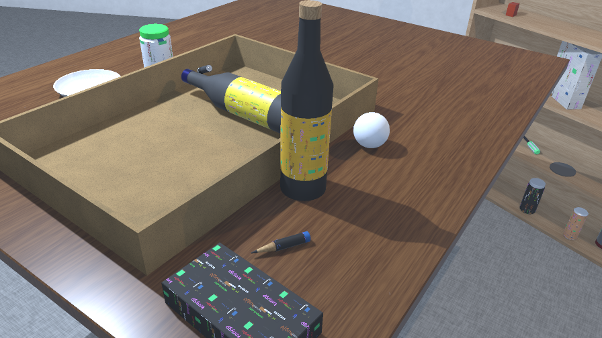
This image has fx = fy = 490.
How far is the bottle @ (x=240, y=96) from where the picture was taken in centimetres? Number only.
93.9
From this vantage point, how far off is the ball @ (x=371, y=130) in centimetres? Number only.
87.2
Give me the range from the camera to the marker @ (x=285, y=243). (Unit: centimetres) Number only.
67.9
I'd like the distance from the camera to the spot at (x=145, y=245). (Unit: centimetres) Number only.
61.5
the spot at (x=372, y=135) vs the spot at (x=274, y=269), which is further away
spot at (x=372, y=135)
